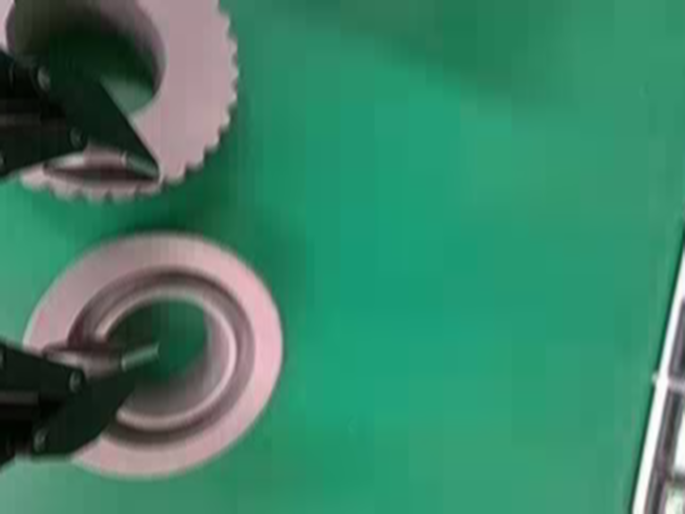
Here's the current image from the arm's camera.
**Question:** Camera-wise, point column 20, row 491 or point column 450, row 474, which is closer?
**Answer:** point column 20, row 491

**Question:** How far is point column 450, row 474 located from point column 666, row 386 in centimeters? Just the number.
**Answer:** 24.6

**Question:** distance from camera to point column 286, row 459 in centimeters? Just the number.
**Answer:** 26.2

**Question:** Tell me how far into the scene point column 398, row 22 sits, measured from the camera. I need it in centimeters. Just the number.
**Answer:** 27.6

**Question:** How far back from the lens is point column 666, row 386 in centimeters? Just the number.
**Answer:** 41.5

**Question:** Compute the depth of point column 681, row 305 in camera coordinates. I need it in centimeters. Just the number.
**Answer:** 41.5

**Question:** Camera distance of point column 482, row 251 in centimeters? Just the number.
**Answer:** 31.9

